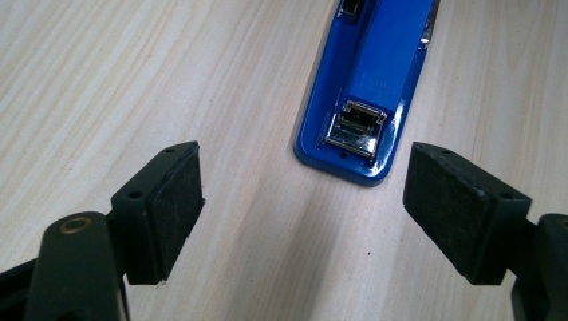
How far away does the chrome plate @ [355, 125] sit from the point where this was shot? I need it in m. ~0.138 m.
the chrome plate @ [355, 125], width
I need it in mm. ~22 mm.
